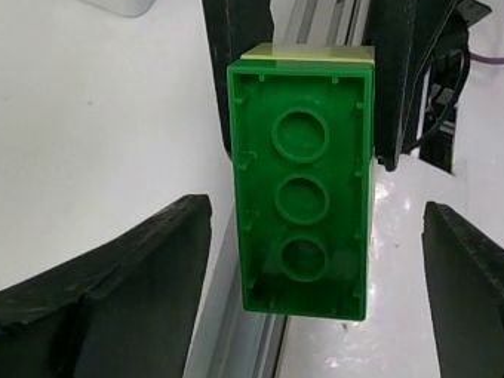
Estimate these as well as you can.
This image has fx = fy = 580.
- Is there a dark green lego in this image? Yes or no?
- Yes.
